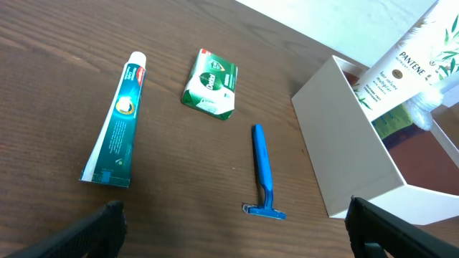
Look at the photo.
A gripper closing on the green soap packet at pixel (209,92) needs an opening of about 2.1 in.
